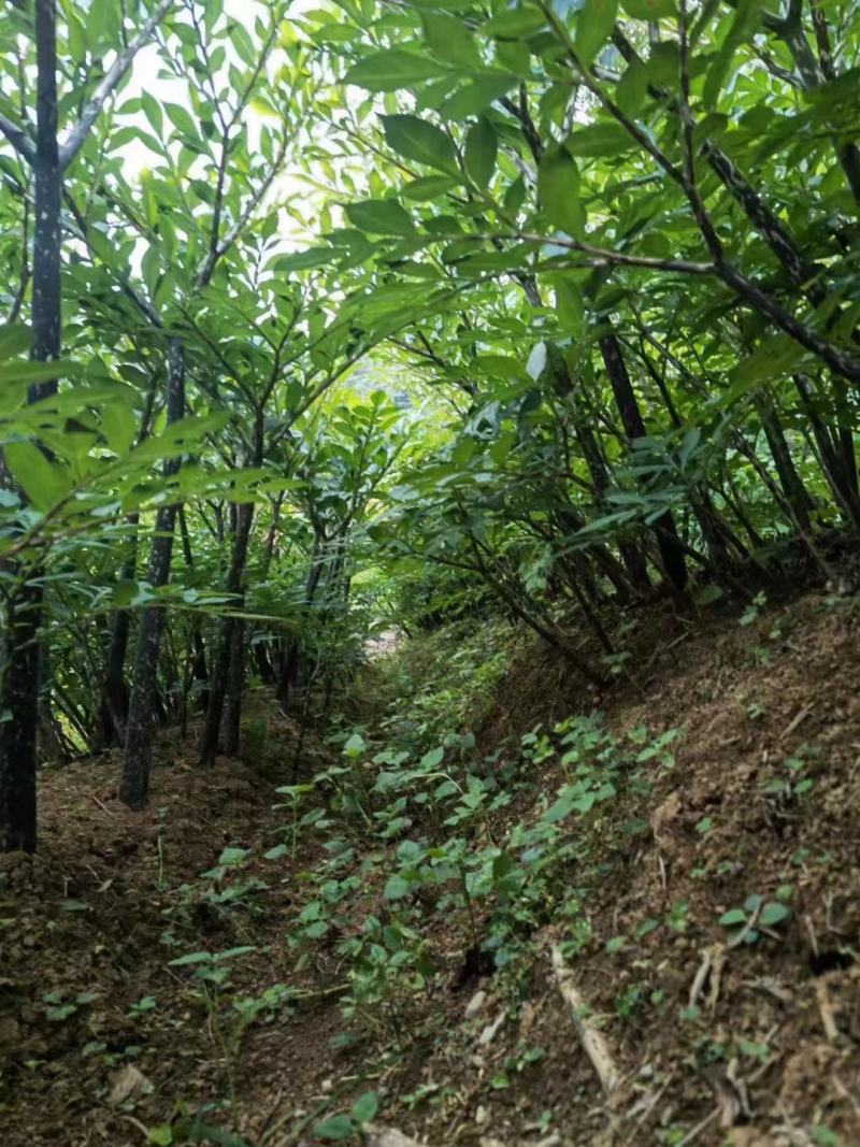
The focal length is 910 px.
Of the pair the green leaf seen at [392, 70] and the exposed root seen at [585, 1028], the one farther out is the exposed root.
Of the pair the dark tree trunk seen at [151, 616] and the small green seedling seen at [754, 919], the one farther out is the dark tree trunk.
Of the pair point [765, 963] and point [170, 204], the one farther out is point [170, 204].
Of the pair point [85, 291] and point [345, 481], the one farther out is point [345, 481].
